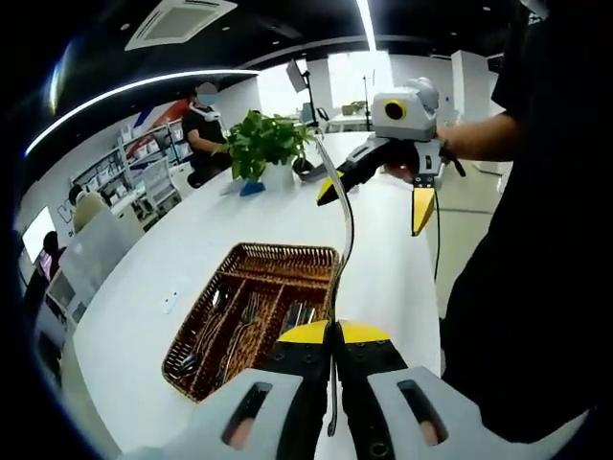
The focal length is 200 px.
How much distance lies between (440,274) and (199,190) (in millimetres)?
1668

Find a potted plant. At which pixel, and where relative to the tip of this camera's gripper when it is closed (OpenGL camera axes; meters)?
[269, 158], offset (-0.202, 0.326, -0.543)

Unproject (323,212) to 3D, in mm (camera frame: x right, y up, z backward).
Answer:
(-11, 71, -612)

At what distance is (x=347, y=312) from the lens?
1.108 ft

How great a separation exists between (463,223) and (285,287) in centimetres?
188.2

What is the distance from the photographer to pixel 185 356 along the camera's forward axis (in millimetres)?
258

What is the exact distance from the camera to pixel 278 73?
12.433 feet

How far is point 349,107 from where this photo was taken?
11.064 ft

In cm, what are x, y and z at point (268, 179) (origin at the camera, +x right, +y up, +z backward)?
(-22.8, 22.0, -75.2)

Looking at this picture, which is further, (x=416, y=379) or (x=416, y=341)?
(x=416, y=341)

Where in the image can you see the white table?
(144, 287)

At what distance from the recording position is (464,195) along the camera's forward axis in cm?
200.2

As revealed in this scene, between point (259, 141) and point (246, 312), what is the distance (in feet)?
1.775

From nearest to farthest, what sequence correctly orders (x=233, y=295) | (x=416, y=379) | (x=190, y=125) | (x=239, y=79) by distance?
(x=416, y=379)
(x=233, y=295)
(x=190, y=125)
(x=239, y=79)

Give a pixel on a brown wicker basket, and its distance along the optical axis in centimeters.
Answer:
[287, 251], 42.9 centimeters

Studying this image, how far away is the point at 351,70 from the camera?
3.506 metres

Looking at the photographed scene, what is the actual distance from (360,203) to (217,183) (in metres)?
0.882

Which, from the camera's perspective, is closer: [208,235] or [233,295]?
[233,295]

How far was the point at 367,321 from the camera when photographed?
0.318 meters

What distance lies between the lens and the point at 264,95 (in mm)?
4208

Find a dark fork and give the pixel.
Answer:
(349,225)
